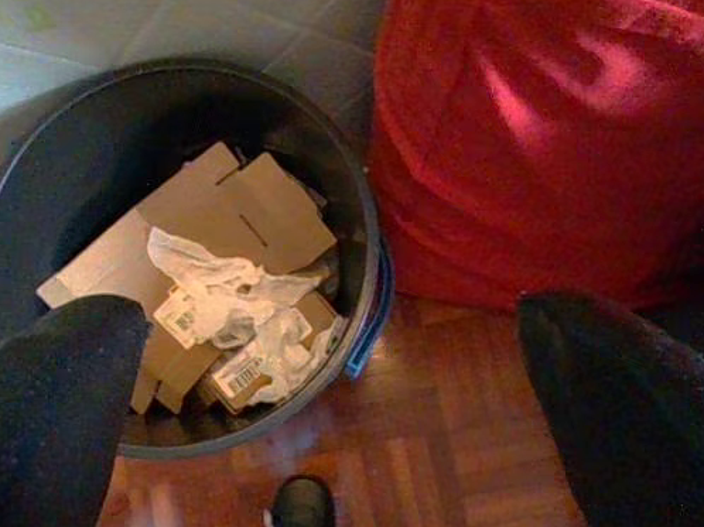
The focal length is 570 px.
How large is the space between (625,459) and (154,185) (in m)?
0.56

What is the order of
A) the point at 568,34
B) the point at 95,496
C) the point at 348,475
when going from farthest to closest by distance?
the point at 348,475 > the point at 568,34 > the point at 95,496

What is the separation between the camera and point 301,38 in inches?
17.80

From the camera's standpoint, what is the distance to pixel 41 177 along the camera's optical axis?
45.1 cm

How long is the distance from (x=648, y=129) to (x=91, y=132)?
0.41 meters

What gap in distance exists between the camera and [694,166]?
1.189 ft

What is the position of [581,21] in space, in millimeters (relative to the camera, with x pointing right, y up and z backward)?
(93, 98, -237)

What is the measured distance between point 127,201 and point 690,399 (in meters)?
0.56

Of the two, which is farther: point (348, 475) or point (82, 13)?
point (348, 475)

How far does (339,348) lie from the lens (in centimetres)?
40.2

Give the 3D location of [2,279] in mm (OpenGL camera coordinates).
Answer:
(-265, -12, -416)

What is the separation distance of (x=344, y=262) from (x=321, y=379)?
0.497 feet

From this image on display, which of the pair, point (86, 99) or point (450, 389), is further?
point (450, 389)

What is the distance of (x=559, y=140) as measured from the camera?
1.094ft

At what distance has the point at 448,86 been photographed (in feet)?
1.02

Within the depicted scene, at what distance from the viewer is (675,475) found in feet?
0.22

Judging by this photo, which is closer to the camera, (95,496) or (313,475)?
(95,496)

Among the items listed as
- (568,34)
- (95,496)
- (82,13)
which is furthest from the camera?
(82,13)

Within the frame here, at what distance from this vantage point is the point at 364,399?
64.3 cm

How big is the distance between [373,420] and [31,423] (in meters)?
0.60

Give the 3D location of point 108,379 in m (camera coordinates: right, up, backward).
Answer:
(-0.036, -0.017, -0.081)

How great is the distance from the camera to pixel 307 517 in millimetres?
572

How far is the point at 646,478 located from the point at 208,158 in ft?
1.59
